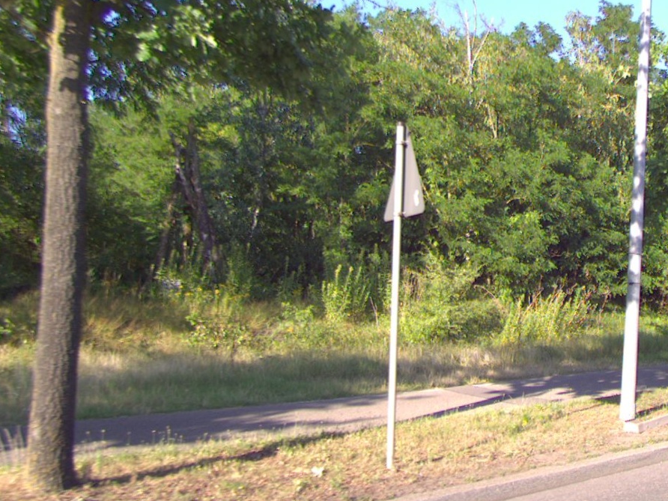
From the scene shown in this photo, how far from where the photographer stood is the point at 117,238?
26390 millimetres

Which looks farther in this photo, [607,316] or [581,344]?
[607,316]

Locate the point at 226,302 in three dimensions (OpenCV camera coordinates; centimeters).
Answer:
(-231, 115, 1725)

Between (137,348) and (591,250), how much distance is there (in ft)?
45.8

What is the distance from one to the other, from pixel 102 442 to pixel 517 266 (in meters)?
14.4

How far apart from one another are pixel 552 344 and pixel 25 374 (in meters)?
9.92

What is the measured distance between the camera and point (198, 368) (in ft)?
39.1

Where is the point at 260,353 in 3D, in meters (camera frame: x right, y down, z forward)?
(-1.34, 1.89, 14.45)

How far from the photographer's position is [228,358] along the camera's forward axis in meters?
12.0

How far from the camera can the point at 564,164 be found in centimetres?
2206

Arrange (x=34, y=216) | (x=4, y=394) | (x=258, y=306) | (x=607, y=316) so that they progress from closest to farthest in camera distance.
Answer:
(x=4, y=394)
(x=258, y=306)
(x=607, y=316)
(x=34, y=216)

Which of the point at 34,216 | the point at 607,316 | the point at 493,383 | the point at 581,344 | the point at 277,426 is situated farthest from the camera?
the point at 34,216

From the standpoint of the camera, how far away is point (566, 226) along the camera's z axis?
20.3m

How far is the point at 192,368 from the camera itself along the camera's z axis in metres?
11.4

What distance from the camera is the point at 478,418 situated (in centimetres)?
813

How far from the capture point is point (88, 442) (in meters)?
7.15

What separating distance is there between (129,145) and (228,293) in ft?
72.9

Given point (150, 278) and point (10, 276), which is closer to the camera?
point (150, 278)

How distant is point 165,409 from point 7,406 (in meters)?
1.63

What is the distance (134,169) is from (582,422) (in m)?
33.8

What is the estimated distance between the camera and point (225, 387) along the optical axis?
33.7ft

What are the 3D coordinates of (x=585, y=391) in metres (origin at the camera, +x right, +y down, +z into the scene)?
(3.77, 2.02, 10.61)

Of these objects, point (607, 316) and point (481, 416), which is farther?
point (607, 316)
